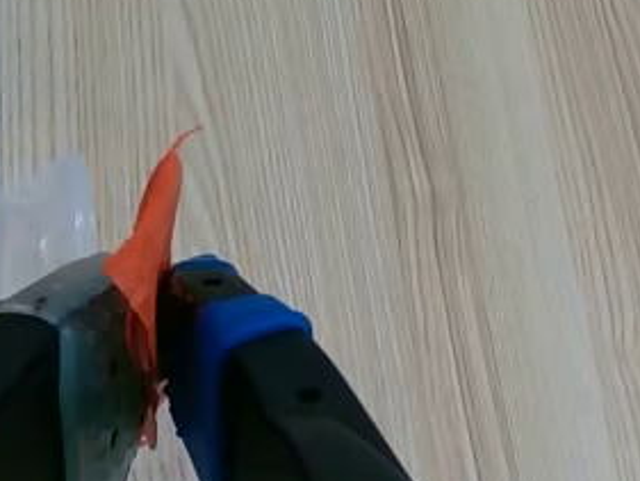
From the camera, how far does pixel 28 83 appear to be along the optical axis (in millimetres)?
294

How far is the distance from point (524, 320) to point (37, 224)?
0.626ft

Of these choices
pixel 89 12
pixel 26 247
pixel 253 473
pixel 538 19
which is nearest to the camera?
pixel 253 473

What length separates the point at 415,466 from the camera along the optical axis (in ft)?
1.035

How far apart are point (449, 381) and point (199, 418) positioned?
9.27 inches

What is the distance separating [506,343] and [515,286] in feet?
0.081

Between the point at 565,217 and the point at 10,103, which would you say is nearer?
the point at 10,103

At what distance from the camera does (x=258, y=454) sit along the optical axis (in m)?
0.090

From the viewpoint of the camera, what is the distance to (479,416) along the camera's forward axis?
0.335 metres

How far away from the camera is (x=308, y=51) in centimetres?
35.1

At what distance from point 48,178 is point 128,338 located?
0.184 m

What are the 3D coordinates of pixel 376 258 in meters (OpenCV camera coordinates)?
(0.020, 0.007, 0.335)

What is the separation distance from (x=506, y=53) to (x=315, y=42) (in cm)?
9.4

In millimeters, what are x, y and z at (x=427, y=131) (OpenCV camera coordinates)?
(42, -44, 365)

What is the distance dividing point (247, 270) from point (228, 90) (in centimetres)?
6.9

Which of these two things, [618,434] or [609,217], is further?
[609,217]

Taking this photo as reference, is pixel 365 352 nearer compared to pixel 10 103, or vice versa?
pixel 10 103

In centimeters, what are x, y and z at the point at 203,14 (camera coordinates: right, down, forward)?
(-4.4, -8.4, 33.5)

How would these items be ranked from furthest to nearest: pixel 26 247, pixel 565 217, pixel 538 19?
pixel 538 19 > pixel 565 217 > pixel 26 247

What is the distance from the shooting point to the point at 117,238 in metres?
0.290

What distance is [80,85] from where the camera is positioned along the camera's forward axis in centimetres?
30.3

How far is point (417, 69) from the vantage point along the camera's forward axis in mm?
373

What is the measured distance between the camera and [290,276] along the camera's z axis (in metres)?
0.316
